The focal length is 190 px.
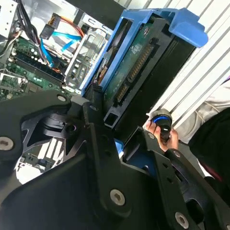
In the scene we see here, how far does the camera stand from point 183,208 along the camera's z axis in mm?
75

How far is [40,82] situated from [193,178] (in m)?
0.489

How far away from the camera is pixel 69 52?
0.419 metres

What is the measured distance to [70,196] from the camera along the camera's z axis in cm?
6.3

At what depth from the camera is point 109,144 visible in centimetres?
8.7

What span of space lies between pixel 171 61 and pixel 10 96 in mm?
527

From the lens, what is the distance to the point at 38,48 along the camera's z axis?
0.447m

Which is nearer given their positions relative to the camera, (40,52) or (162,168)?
(162,168)

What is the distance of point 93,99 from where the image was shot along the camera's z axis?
13.3 centimetres

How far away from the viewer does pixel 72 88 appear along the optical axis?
0.368 m

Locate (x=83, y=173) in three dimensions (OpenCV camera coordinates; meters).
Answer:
(-0.012, 0.023, 0.075)

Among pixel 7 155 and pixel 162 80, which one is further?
pixel 162 80

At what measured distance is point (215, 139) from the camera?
2.746ft

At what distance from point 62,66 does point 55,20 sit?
5.04 inches

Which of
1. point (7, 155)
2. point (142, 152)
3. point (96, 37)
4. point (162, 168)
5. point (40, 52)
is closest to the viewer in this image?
point (7, 155)

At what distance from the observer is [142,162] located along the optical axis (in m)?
0.109

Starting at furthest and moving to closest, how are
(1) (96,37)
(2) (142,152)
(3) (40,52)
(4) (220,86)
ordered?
(4) (220,86) → (3) (40,52) → (1) (96,37) → (2) (142,152)

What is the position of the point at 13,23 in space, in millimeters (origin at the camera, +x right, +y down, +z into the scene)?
(-170, -154, 303)

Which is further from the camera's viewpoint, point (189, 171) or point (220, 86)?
point (220, 86)

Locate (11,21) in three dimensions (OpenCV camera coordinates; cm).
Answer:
(-16.9, -15.2, 29.3)

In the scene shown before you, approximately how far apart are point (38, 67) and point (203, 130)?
733 mm

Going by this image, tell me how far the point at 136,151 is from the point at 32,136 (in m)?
0.062
